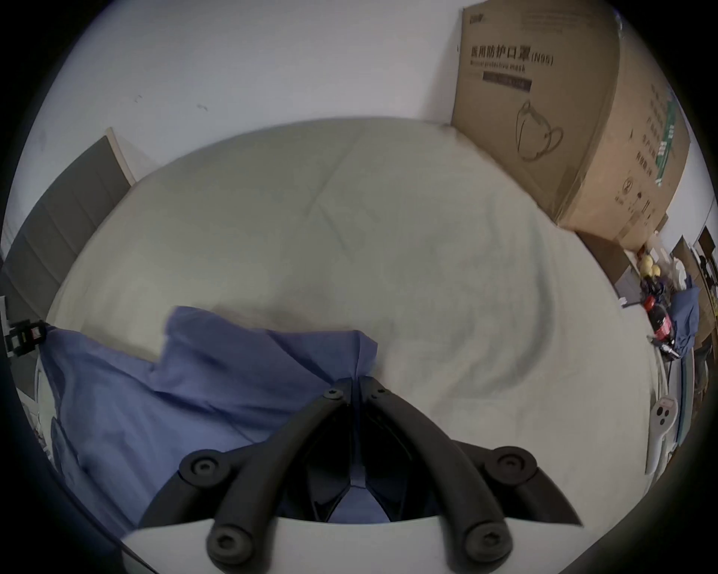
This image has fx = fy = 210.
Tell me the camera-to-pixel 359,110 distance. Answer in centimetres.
57.2cm
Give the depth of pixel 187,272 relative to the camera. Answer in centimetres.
19.2cm
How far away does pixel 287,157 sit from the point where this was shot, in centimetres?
34.5cm
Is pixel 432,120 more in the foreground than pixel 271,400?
no
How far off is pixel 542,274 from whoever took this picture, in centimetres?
18.4cm
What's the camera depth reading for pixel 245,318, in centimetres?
16.2cm
